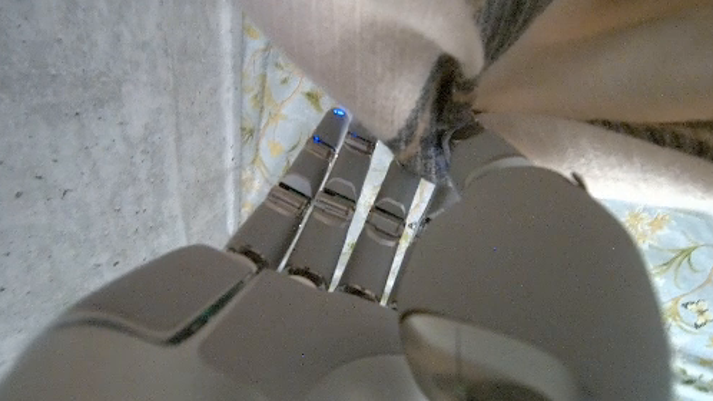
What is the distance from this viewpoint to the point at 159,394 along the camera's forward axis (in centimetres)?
5.1

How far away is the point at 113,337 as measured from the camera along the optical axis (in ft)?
0.18

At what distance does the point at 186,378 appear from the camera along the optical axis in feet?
0.17

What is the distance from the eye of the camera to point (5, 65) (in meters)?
0.43

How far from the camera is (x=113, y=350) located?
5.5 centimetres

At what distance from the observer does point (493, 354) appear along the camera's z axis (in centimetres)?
4.3
